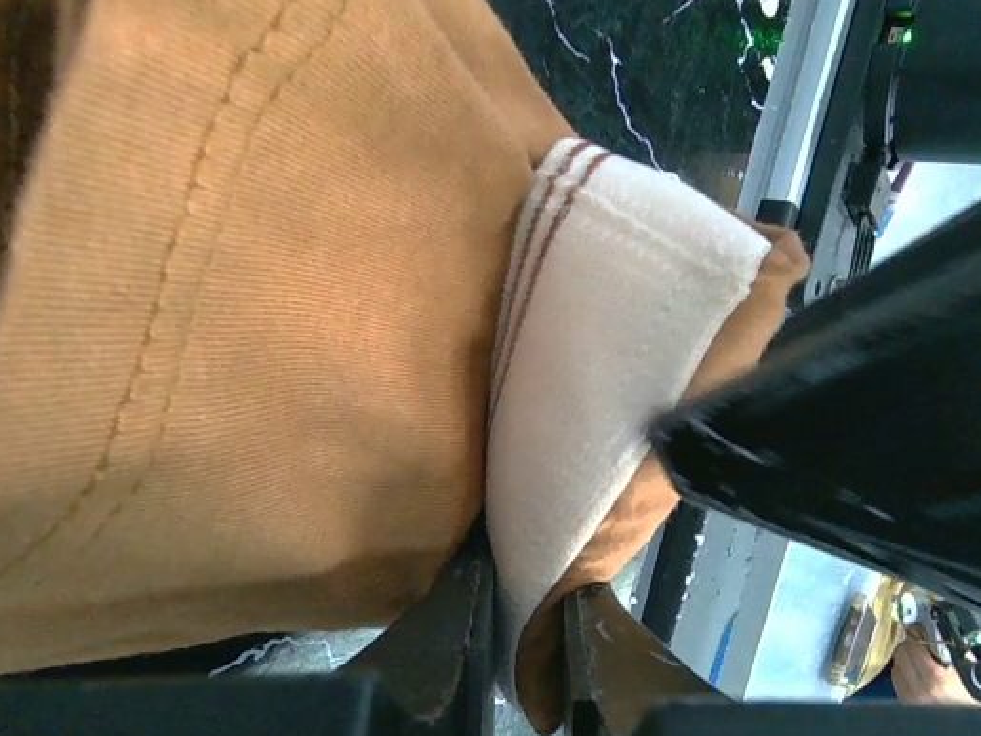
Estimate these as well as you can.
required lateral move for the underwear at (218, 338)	left
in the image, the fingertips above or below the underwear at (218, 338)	below
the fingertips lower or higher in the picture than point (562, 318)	lower
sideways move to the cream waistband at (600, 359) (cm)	1 to the right
